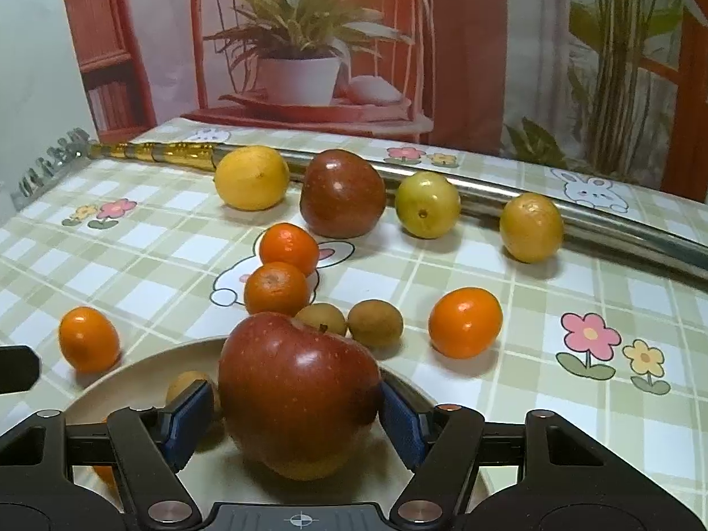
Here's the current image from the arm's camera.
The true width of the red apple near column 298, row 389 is 2.0 inches.
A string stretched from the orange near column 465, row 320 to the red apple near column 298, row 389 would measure 4.6 inches.
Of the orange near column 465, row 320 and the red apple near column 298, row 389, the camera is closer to the red apple.
